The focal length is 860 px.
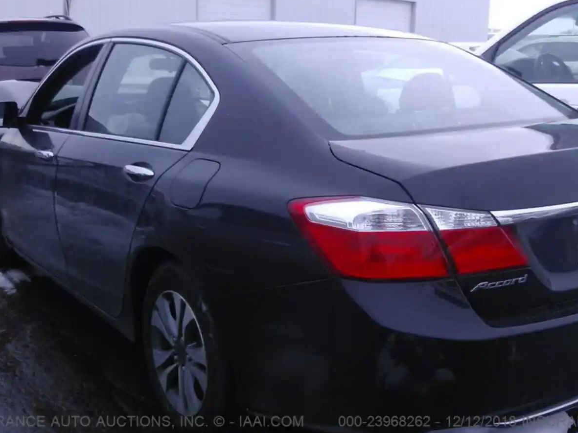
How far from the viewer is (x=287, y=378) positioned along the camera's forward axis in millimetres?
2686

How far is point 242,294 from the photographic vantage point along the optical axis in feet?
9.15

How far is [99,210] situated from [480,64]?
181cm

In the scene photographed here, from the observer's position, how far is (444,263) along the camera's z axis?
2.43 metres

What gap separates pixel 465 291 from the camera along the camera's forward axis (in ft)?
8.04

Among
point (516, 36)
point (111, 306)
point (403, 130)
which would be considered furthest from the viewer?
point (516, 36)

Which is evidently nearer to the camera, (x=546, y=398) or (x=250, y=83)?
(x=546, y=398)

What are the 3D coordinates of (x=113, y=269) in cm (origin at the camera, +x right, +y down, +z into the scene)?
(-73, 22, 360)

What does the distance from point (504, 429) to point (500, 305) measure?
3.31ft

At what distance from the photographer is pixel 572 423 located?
335 centimetres

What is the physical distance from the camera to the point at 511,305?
98.8 inches

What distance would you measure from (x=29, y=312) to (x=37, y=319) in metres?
0.15

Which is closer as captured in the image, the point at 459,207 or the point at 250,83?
the point at 459,207

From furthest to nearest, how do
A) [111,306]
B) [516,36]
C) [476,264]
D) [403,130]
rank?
[516,36] → [111,306] → [403,130] → [476,264]

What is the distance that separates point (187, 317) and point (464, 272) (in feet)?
3.77

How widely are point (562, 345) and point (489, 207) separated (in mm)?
501

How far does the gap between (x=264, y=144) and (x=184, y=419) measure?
1117 mm

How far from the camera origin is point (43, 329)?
4.63m

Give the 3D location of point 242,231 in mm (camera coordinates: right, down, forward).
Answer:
(-150, 49, 2781)

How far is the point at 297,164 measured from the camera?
107 inches

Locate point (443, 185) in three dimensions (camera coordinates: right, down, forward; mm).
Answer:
(449, -89, 2474)

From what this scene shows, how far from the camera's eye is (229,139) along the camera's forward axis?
3020mm

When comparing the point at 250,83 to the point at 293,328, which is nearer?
the point at 293,328
